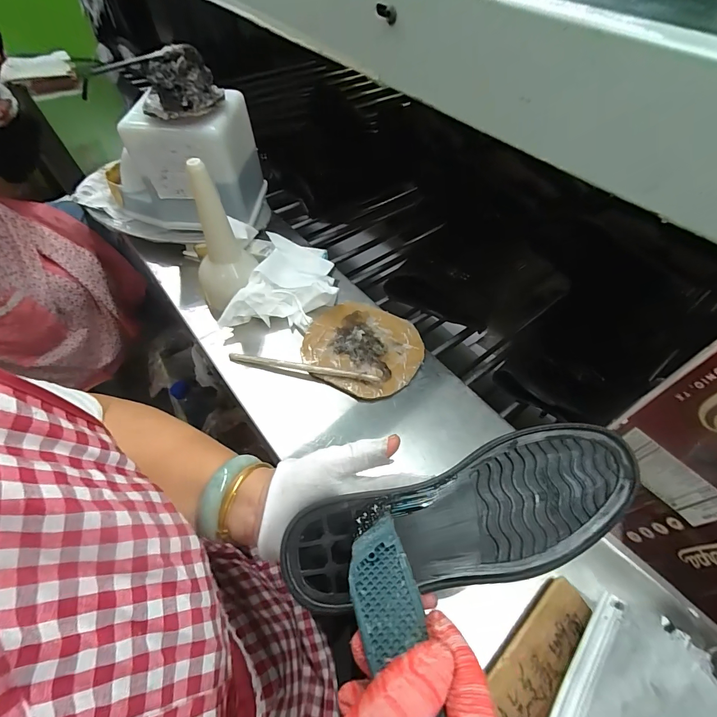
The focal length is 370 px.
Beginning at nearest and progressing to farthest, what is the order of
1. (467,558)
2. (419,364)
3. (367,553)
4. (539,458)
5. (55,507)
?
(55,507) → (367,553) → (467,558) → (539,458) → (419,364)

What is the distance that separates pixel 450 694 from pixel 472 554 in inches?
4.22

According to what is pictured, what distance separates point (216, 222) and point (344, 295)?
0.201 metres

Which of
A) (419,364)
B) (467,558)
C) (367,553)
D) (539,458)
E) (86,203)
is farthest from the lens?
(86,203)

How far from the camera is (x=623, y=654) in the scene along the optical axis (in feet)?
0.886

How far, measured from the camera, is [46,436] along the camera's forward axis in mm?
199

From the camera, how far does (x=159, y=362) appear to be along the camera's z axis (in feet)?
3.004

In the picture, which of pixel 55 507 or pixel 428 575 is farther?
pixel 428 575

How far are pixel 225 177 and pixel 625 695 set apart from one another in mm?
691

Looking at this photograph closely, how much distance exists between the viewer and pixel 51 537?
17.8 centimetres

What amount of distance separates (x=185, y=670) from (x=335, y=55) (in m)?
0.542

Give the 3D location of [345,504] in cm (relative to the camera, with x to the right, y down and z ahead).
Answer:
(-0.9, 10.0, 25.1)

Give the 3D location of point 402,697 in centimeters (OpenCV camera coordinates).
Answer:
(1.7, 13.4, 14.5)

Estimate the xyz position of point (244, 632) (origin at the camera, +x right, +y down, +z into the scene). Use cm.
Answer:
(-10.2, 24.6, 32.9)

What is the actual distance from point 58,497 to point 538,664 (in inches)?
14.41

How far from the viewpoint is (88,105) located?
1.069 meters

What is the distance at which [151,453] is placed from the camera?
315 millimetres

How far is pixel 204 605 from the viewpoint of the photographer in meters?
0.225

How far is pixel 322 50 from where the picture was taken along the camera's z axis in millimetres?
420

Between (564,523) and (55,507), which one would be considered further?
(564,523)

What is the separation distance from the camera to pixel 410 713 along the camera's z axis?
0.463 feet

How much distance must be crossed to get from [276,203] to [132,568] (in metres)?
0.724

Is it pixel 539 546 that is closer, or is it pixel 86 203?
pixel 539 546
